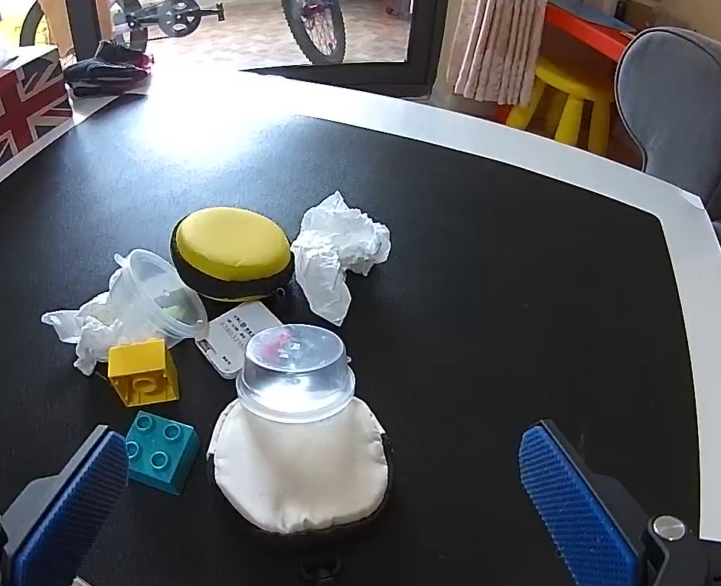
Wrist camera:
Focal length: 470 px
depth of the white pouch at pixel 302,470
20.1 centimetres

Distance from the crumpled white tissue at pixel 337,248 to the white pouch at pixel 302,470?
13.9 centimetres

How far is the surface at 144,469 from me, looking through this camera?
19.0 centimetres

